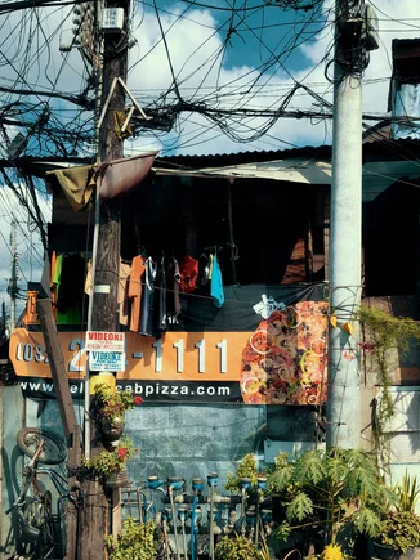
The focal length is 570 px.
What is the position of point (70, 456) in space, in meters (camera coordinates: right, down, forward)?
(-1.76, 2.22, 7.05)

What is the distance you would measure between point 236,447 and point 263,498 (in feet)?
4.47

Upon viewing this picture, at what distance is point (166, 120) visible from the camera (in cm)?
1004

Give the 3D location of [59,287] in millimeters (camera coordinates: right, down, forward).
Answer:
(-2530, 135, 9618)

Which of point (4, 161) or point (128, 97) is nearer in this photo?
point (128, 97)

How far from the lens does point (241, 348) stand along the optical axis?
9.17 m

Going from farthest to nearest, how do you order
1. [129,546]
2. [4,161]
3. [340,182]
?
[4,161]
[340,182]
[129,546]

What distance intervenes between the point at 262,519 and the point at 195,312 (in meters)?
3.38

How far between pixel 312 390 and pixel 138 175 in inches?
164

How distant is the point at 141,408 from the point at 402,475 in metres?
4.27

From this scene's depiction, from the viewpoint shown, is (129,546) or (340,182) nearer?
(129,546)

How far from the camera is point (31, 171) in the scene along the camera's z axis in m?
9.78

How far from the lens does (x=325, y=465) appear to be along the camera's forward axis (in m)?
7.09

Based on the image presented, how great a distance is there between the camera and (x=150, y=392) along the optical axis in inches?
360

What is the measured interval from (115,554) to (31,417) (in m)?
3.42

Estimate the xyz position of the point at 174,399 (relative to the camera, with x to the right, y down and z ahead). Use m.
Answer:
(-0.57, 1.93, 9.12)

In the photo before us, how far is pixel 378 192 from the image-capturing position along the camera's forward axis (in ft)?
36.6

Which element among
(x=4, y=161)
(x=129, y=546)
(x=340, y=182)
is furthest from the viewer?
(x=4, y=161)

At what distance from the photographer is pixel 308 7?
27.5ft

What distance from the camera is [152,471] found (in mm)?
8917

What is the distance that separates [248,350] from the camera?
30.1ft

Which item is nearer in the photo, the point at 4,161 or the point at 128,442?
the point at 128,442

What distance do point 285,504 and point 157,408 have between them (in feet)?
8.93
